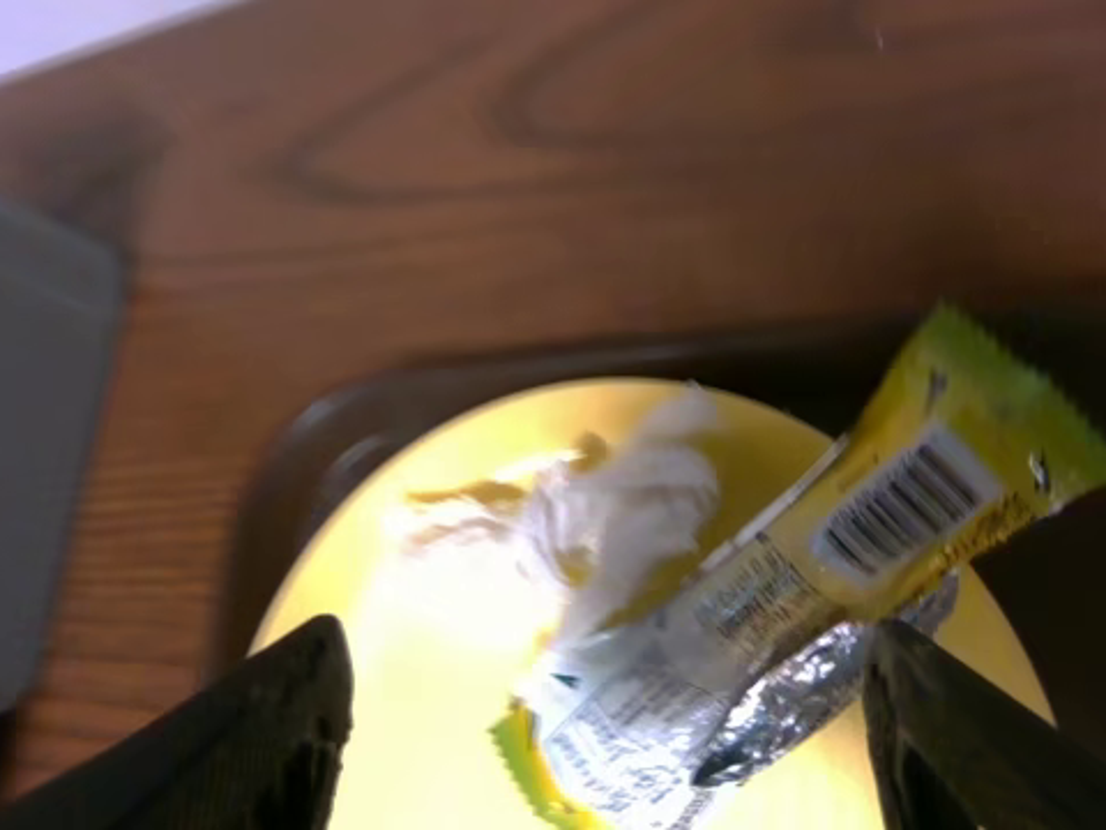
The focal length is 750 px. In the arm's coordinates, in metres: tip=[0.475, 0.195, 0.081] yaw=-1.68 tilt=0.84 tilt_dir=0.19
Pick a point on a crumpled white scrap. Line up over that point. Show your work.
Crumpled white scrap: pixel (618, 512)
Where the gripper would land: (689, 691)
Offset right in the image ≈ -0.015 m
Offset up in the image ≈ 0.037 m
Image right, in the arm's axes = (cos(yaw), sin(yaw)) = (cos(-1.68), sin(-1.68)) = (-0.109, -0.994)
Image up, in the arm's axes = (-sin(yaw), cos(yaw)) = (0.994, -0.109)
Move = offset right × image right + offset up × image up = -0.015 × (-0.109, -0.994) + 0.037 × (0.994, -0.109) = (0.038, 0.011) m
Goal = tip + move = (0.475, 0.195) + (0.038, 0.011) = (0.513, 0.206) m
Length of the move = √(0.038² + 0.011²) = 0.040 m
Lined up before the move (within 0.02 m)? 0.040 ≥ 0.02, so no
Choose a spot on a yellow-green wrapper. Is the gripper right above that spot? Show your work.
Yellow-green wrapper: pixel (860, 566)
Where the gripper would land: (689, 691)
Offset right in the image ≈ 0.034 m
Offset up in the image ≈ 0.022 m
Image right, in the arm's axes = (cos(yaw), sin(yaw)) = (cos(-1.68), sin(-1.68)) = (-0.109, -0.994)
Image up, in the arm's axes = (-sin(yaw), cos(yaw)) = (0.994, -0.109)
Move = offset right × image right + offset up × image up = 0.034 × (-0.109, -0.994) + 0.022 × (0.994, -0.109) = (0.018, -0.036) m
Goal = tip + move = (0.475, 0.195) + (0.018, -0.036) = (0.493, 0.159) m
Length of the move = √(0.018² + (-0.036)²) = 0.040 m
Lined up (within 0.02 m)? 0.040 ≥ 0.02, so no
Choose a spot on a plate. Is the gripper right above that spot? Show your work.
Plate: pixel (399, 669)
Where the gripper would land: (689, 691)
Offset right in the image ≈ -0.082 m
Offset up in the image ≈ 0.005 m
Image right, in the arm's axes = (cos(yaw), sin(yaw)) = (cos(-1.68), sin(-1.68)) = (-0.109, -0.994)
Image up, in the arm's axes = (-sin(yaw), cos(yaw)) = (0.994, -0.109)
Move = offset right × image right + offset up × image up = -0.082 × (-0.109, -0.994) + 0.005 × (0.994, -0.109) = (0.014, 0.081) m
Goal = tip + move = (0.475, 0.195) + (0.014, 0.081) = (0.489, 0.276) m
Length of the move = √(0.014² + 0.081²) = 0.082 m
Lined up (within 0.02 m)? 0.082 ≥ 0.02, so no
